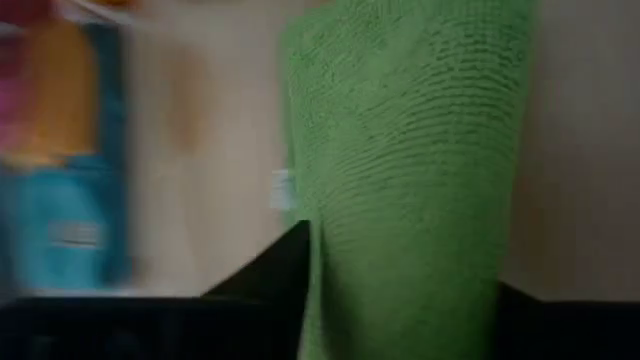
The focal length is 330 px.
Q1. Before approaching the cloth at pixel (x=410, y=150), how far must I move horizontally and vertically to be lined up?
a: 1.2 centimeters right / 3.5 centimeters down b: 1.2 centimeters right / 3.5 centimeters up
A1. b: 1.2 centimeters right / 3.5 centimeters up

